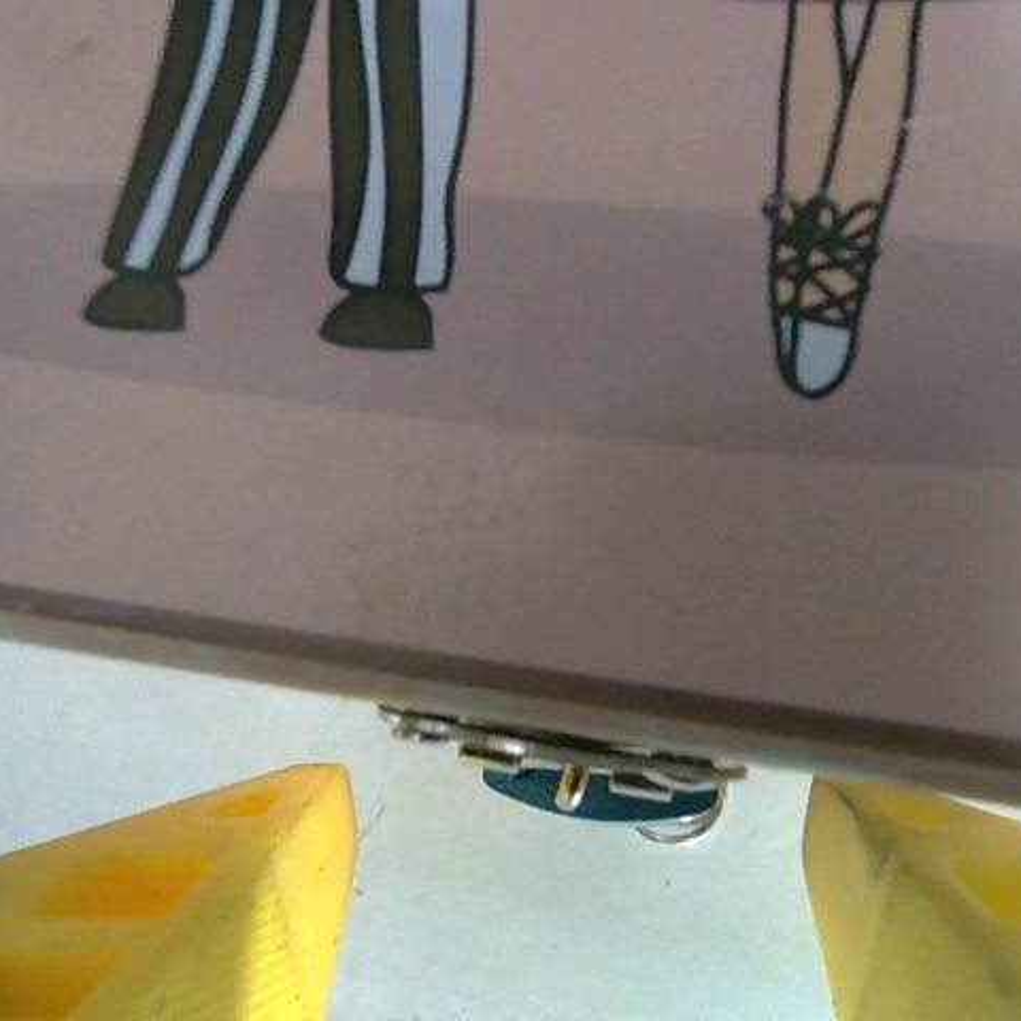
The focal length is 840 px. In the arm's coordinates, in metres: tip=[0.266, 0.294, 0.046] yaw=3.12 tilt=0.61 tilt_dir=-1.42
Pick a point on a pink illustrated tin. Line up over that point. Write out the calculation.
Pink illustrated tin: at (575, 554)
Where the gripper would land: (584, 804)
Error right in the image ≈ 0.005 m
Error up in the image ≈ 0.024 m
Image right, in the arm's axes = (cos(yaw), sin(yaw)) = (cos(3.12), sin(3.12)) = (-1.000, 0.022)
Image up, in the arm's axes = (-sin(yaw), cos(yaw)) = (-0.022, -1.000)
Move = error right × image right + error up × image up = 0.005 × (-1.000, 0.022) + 0.024 × (-0.022, -1.000) = (-0.006, -0.024) m
New position = tip + move = (0.266, 0.294) + (-0.006, -0.024) = (0.260, 0.270) m
Length of the move = √((-0.006)² + (-0.024)²) = 0.025 m
Lined up to begin with (within 0.02 m)? 0.025 ≥ 0.02, so no
